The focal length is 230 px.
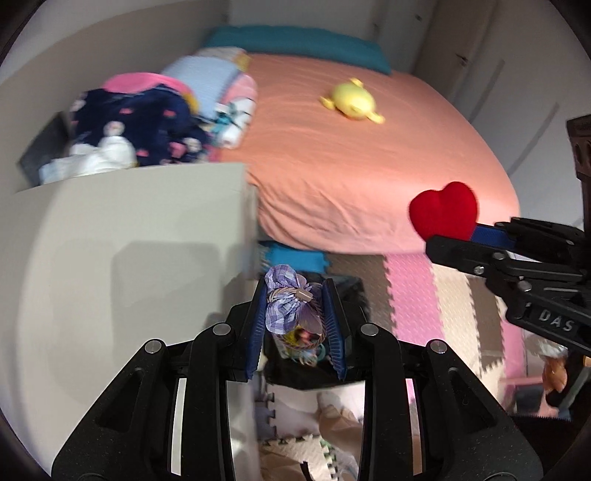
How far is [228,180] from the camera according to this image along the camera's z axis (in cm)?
19.7

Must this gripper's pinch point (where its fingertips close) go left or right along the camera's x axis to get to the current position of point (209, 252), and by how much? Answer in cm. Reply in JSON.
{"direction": "left", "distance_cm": 6.8}

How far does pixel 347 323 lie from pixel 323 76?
4.354 feet

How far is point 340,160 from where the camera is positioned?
2.128 ft

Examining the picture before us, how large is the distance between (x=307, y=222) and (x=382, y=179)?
27.4cm

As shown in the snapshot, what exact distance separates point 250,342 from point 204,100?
0.659 meters

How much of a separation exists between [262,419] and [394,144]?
45.67 inches

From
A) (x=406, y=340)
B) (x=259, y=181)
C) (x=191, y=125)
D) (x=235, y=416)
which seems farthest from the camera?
(x=406, y=340)

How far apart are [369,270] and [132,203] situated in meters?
0.952

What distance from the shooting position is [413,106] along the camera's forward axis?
1004mm

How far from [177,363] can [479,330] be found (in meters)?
1.407

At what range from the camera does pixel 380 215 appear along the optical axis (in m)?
0.666

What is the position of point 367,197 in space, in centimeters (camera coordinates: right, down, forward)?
(21.5, -13.1, 64.3)

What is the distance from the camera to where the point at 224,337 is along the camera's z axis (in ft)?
0.244

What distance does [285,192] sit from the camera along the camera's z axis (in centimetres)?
62.4

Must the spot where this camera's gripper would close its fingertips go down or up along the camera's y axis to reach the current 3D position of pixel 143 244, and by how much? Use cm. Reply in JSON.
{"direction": "up", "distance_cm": 3.2}

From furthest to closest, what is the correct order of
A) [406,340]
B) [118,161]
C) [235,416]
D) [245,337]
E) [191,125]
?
[406,340] → [191,125] → [118,161] → [235,416] → [245,337]

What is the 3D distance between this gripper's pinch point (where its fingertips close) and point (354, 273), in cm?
87.5

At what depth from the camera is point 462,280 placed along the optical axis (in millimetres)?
1014

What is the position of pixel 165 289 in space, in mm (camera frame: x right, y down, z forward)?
(-106, 40, 161)

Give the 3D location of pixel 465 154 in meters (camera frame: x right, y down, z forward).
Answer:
(0.860, -0.436, 0.842)

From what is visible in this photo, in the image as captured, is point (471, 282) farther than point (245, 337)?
Yes

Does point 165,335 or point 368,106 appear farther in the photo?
point 368,106

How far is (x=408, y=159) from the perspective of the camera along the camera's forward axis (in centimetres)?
72.1

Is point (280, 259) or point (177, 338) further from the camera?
point (280, 259)

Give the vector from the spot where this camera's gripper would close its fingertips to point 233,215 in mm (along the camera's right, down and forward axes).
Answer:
(-51, -56, 52)

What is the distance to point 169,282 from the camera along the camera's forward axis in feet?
0.535
